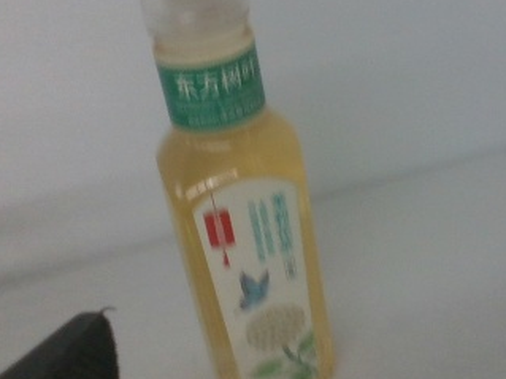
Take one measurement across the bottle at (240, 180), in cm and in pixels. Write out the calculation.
Actual size ≈ 5.9 cm
Opposite edges: (167, 198), (303, 166)
Apparent size = √((303 - 167)² + (198 - 166)²) = 140 px
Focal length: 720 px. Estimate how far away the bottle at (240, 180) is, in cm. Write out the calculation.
Depth = focal length · actual size / apparent size = 720 · 5.9 / 140 = 30.3 cm
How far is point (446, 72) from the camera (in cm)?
49.2
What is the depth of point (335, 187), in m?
0.518
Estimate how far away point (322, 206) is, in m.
0.515
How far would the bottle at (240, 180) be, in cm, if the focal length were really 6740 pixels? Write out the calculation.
Depth = focal length · actual size / apparent size = 6740 · 5.9 / 140 = 284.0 cm
